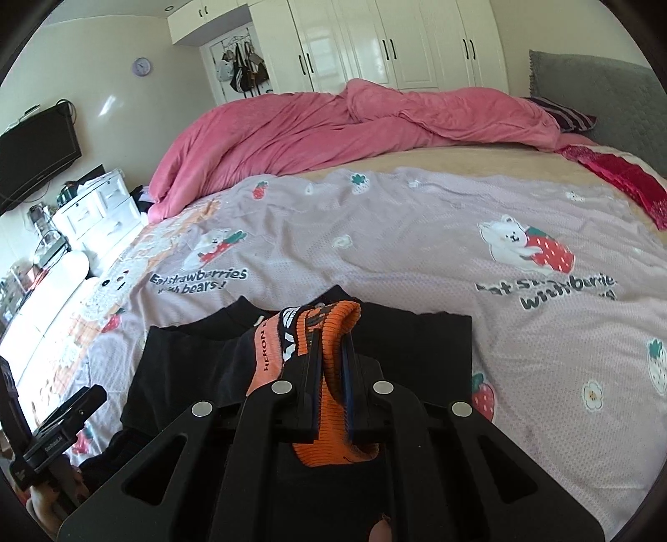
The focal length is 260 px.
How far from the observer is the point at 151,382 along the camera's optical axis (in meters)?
0.242

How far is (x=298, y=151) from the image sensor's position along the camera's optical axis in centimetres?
85.3

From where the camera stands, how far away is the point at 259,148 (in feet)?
2.826

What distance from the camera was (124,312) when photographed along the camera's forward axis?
0.377 metres

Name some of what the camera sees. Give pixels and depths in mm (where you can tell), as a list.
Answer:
- orange cuff (333, 321): 117 mm
- grey headboard (591, 84)
- red cloth (625, 179)

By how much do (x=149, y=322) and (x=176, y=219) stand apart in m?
0.609

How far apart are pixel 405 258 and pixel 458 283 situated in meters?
0.090

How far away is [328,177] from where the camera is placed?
0.624 meters

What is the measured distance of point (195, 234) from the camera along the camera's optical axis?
1.869ft

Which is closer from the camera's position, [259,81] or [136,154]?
[136,154]

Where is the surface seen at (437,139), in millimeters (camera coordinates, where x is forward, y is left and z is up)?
(817, -404, 513)

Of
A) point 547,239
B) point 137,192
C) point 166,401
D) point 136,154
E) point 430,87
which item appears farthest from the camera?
point 430,87

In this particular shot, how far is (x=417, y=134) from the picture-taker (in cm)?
81.6

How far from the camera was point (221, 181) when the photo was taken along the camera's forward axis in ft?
2.904

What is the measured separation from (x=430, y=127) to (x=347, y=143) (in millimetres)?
322

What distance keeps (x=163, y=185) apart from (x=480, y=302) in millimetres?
1026

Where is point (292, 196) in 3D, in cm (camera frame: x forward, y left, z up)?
(60.4, 9.8, 19.1)

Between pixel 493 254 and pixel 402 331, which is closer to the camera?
pixel 402 331
